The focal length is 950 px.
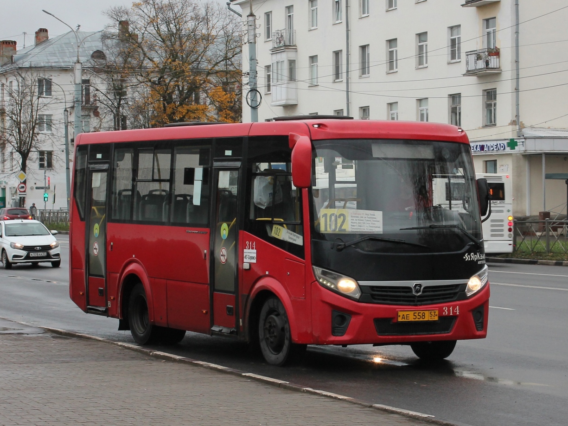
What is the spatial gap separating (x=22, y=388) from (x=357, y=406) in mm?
2886

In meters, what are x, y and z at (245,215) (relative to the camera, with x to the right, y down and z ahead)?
(-0.42, 0.03, 10.29)

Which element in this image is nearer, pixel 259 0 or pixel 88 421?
pixel 88 421

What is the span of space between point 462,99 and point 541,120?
3931 mm

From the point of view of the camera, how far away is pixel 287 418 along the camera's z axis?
6922mm

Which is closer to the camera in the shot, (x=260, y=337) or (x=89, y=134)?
(x=260, y=337)

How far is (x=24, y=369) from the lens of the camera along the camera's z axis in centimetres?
936

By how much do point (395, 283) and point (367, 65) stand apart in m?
41.8

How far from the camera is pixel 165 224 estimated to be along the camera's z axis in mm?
11631

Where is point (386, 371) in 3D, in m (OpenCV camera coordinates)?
(1.05, 1.64, 9.84)

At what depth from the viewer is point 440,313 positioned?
940cm

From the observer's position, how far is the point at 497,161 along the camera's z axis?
4269cm

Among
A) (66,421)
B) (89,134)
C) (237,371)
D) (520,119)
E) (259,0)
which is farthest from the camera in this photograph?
(259,0)

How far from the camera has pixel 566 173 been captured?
40.3 meters

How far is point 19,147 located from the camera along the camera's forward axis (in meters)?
73.9

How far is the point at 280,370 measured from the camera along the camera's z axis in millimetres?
9742

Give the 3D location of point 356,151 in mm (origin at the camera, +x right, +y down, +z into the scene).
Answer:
(721, -614, 9505)

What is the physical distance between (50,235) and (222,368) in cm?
2211

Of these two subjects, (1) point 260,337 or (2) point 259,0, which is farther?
(2) point 259,0

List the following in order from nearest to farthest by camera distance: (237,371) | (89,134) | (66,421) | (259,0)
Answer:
1. (66,421)
2. (237,371)
3. (89,134)
4. (259,0)

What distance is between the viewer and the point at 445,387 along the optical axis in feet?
28.9

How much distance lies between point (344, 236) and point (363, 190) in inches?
19.6

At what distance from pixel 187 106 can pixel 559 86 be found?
92.8 feet
